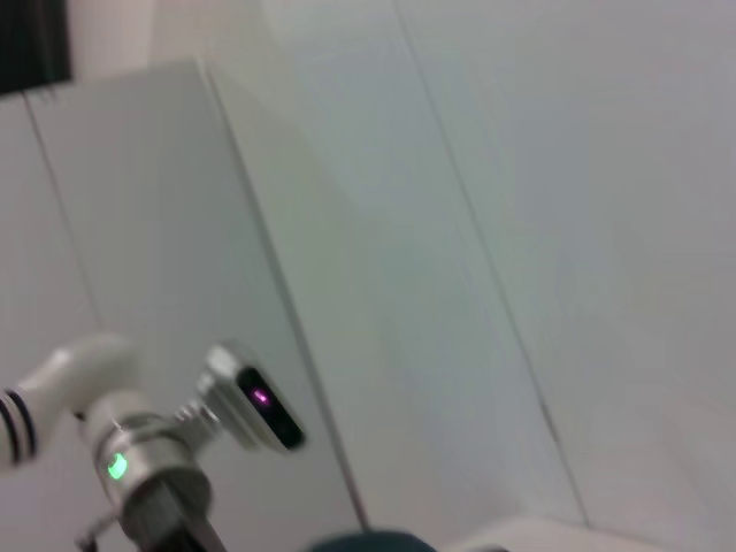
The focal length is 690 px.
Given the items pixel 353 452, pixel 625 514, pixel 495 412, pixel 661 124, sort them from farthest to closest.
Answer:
pixel 353 452, pixel 495 412, pixel 625 514, pixel 661 124

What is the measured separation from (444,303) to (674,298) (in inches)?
14.45

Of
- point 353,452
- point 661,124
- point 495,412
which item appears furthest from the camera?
point 353,452

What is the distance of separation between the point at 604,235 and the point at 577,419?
22.1 cm

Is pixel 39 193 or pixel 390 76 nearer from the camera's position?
pixel 390 76

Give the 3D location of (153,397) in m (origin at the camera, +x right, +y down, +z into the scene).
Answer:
(-0.468, 0.250, 1.476)

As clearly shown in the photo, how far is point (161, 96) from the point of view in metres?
1.52

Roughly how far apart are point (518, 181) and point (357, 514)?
1.05 m

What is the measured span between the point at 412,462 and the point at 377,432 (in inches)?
4.76

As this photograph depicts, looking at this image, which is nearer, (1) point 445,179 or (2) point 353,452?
(1) point 445,179

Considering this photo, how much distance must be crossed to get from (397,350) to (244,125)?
607 mm

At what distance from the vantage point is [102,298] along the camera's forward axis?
1466 mm

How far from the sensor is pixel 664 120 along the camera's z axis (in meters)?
0.53

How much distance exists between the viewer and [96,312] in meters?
1.46

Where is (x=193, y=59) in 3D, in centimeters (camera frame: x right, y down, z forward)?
(-40.0, -48.4, 154.5)

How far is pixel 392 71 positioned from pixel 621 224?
37.4cm

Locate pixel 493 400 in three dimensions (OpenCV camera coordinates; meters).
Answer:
(0.149, 0.153, 0.875)

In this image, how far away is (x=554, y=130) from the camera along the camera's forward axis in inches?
25.04

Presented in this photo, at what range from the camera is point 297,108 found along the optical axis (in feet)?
3.73

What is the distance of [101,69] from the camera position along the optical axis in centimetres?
247.3

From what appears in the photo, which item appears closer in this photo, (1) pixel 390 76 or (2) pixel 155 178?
(1) pixel 390 76

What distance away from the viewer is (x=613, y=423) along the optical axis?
0.69 metres

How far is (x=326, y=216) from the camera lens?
46.22 inches
